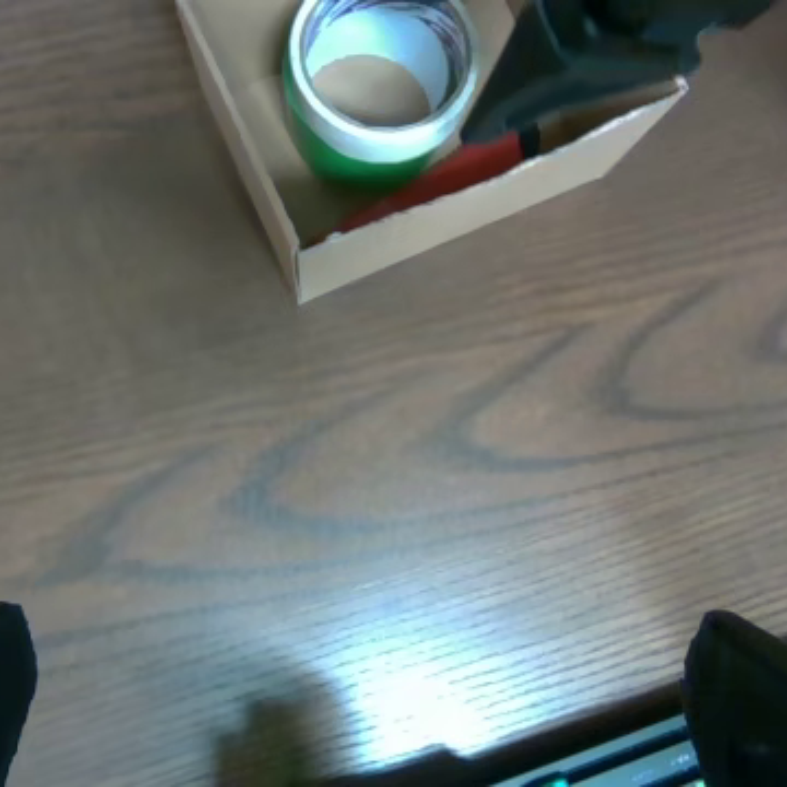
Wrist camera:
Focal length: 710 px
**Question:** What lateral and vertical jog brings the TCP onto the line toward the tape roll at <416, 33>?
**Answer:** 3.2 cm right, 7.9 cm up

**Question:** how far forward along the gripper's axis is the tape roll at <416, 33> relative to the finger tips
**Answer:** Approx. 34.0 cm

